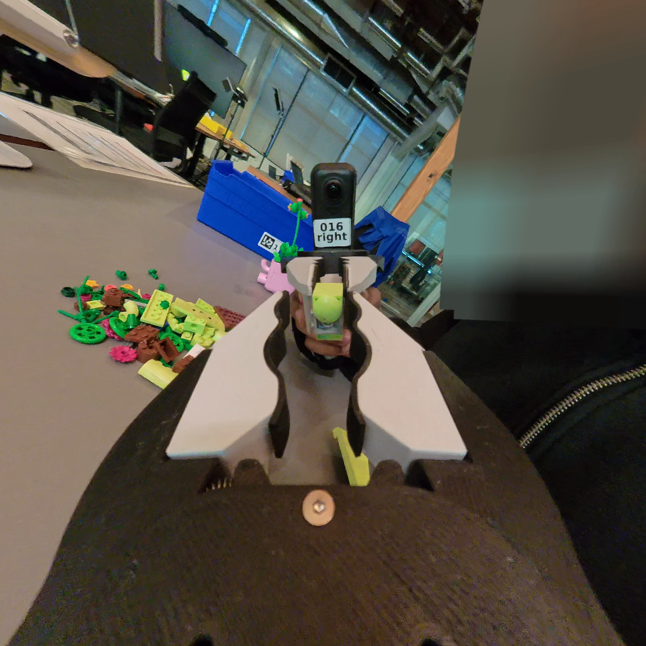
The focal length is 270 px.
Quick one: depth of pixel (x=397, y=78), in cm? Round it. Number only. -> 405
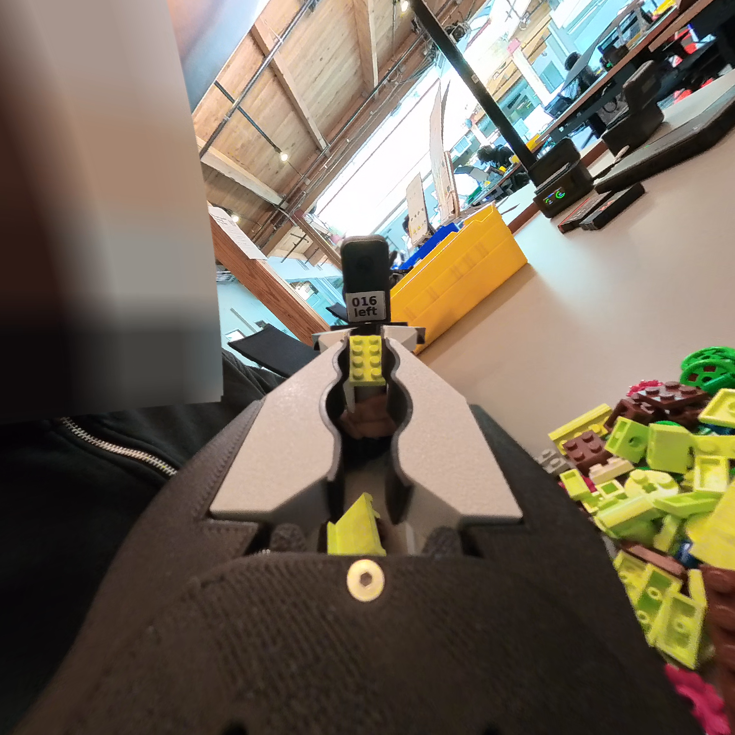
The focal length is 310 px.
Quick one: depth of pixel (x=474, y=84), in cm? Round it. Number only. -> 129
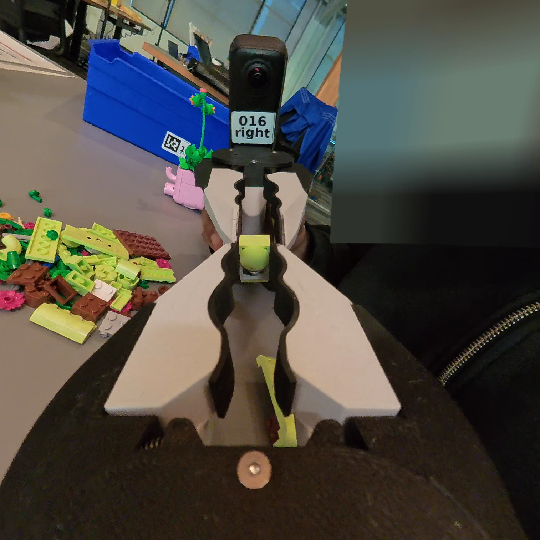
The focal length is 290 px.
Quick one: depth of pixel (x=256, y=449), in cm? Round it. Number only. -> 5
